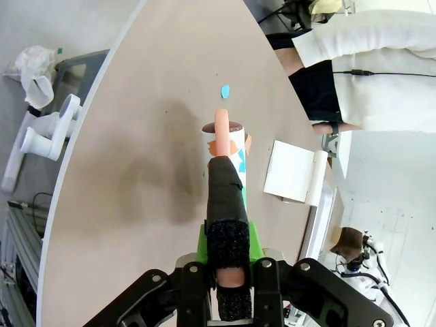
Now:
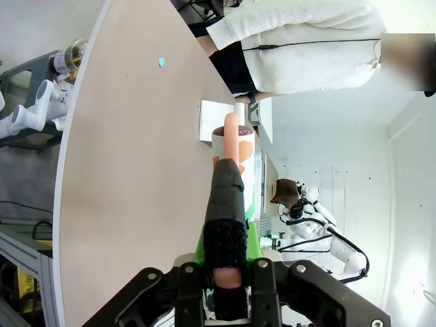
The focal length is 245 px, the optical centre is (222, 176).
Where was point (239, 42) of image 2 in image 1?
[329, 61]
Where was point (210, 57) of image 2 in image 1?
[290, 76]
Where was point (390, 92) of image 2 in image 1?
out of view
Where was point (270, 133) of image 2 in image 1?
[345, 167]
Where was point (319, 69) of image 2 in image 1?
[417, 108]
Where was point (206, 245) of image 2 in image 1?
on the gripper
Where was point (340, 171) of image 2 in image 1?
[406, 215]
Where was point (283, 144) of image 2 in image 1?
[354, 176]
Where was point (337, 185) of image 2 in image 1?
[401, 229]
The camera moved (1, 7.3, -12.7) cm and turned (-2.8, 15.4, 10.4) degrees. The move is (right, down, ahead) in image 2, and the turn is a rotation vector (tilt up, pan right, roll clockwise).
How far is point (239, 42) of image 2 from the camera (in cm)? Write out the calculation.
Match in image 1: (329, 61)
Lens distortion: too large to triangulate
Depth: about 74.9 cm
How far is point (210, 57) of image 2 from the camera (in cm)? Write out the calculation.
Match in image 1: (290, 76)
Lens distortion: too large to triangulate
Depth: about 81.8 cm
